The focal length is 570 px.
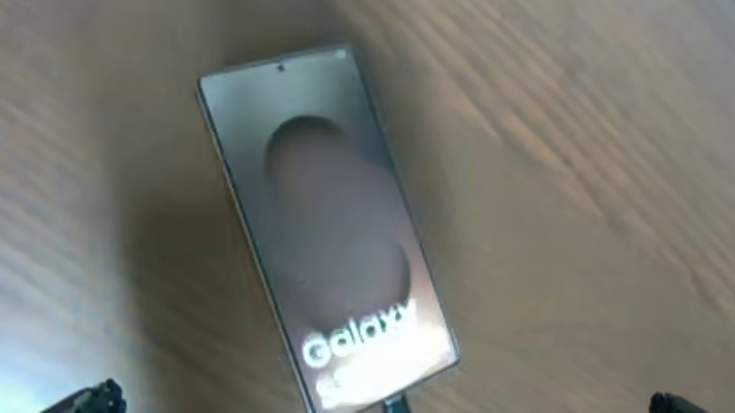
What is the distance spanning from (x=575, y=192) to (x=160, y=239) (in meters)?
0.231

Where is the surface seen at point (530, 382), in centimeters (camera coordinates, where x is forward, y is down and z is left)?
(30.2, 9.5, -8.8)

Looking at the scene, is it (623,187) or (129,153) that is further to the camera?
(623,187)

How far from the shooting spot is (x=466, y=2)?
32.5 cm

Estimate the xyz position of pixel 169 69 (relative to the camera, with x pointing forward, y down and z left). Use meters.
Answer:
(0.254, -0.059, 0.085)

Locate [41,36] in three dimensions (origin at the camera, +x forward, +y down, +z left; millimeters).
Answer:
(236, -68, 130)

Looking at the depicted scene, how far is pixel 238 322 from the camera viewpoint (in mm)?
248

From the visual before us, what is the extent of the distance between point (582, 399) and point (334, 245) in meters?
0.174

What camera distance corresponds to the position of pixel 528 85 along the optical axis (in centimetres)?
33.4

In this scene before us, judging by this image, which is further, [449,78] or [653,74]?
[653,74]

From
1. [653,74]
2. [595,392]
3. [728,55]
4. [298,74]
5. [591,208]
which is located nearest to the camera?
[298,74]

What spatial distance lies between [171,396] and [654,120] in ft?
1.097

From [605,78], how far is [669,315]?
0.157 meters

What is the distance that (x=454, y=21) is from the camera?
1.048 feet

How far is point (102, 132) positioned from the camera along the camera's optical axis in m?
0.239

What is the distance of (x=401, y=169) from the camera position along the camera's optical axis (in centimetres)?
29.1

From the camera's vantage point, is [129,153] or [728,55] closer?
[129,153]

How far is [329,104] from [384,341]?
0.368ft

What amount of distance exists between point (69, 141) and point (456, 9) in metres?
0.207

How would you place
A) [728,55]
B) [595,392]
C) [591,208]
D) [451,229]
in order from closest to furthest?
[451,229]
[595,392]
[591,208]
[728,55]

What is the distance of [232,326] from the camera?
0.246m

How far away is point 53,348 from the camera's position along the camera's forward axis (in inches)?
8.66

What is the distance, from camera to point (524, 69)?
33.5 centimetres
